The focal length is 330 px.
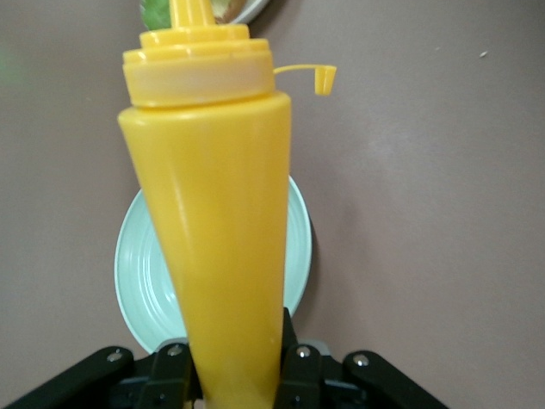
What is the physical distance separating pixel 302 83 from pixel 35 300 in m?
0.387

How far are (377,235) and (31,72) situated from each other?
58.2cm

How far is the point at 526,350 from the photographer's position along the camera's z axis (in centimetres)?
20.7

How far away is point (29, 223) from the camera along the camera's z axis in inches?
16.82

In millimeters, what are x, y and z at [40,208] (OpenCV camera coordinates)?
(-300, 6, 428)

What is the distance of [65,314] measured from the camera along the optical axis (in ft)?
1.189

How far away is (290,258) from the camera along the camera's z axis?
0.270 metres

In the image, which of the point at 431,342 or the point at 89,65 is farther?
the point at 89,65

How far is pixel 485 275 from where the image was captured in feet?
0.741

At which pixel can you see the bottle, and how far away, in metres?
(217, 220), 0.079 metres

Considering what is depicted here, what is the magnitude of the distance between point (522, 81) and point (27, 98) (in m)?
0.625

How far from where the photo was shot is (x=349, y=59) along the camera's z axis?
1.026ft

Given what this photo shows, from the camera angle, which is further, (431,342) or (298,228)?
(298,228)

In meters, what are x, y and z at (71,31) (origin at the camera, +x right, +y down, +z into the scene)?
(-0.311, -0.268, 0.513)

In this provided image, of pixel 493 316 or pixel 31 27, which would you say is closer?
pixel 493 316

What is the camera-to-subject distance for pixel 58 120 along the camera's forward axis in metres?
0.464

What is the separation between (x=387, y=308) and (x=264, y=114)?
21.3cm

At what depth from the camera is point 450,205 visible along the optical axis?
246 millimetres
